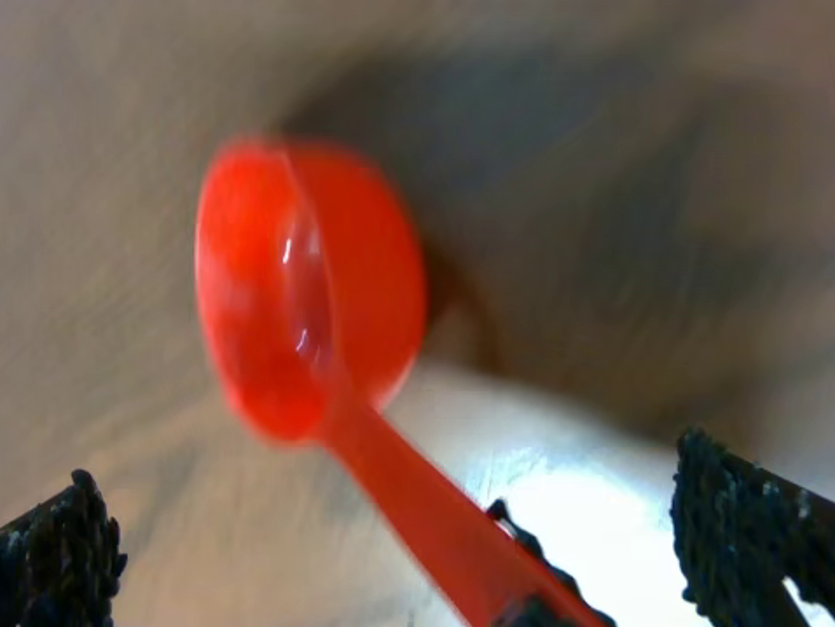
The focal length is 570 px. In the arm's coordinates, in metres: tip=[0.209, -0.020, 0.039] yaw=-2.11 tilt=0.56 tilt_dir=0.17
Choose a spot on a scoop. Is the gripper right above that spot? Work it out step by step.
Scoop: at (303, 238)
Going straight down, the gripper lands at: (454, 444)
Gap right in the picture ≈ -0.032 m
Gap up in the picture ≈ 0.052 m
Picture right, in the arm's axes = (cos(yaw), sin(yaw)) = (cos(-2.11), sin(-2.11)) = (-0.513, -0.858)
Picture up, in the arm's axes = (-sin(yaw), cos(yaw)) = (0.858, -0.513)
Move = gap right × picture right + gap up × picture up = -0.032 × (-0.513, -0.858) + 0.052 × (0.858, -0.513) = (0.061, 0.001) m
New position = tip + move = (0.209, -0.020) + (0.061, 0.001) = (0.270, -0.019) m
Distance to move = √(0.061² + 0.001²) = 0.061 m
Lined up (within 0.02 m)? 0.061 ≥ 0.02, so no
